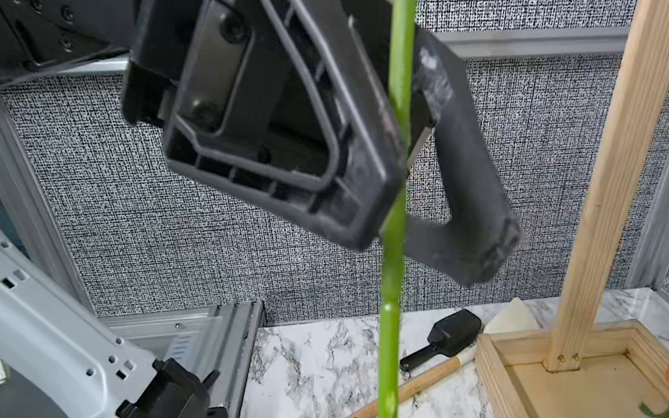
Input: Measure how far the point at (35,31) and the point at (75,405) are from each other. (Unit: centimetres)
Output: 27.7 cm
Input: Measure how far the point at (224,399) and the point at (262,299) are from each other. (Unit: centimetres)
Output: 20.2 cm
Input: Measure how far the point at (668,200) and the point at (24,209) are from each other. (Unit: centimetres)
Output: 99.7 cm
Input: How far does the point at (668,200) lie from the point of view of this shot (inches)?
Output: 23.3 in
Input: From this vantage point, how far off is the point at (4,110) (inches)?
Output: 23.4 in
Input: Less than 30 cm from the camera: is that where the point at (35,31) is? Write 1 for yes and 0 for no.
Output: 1
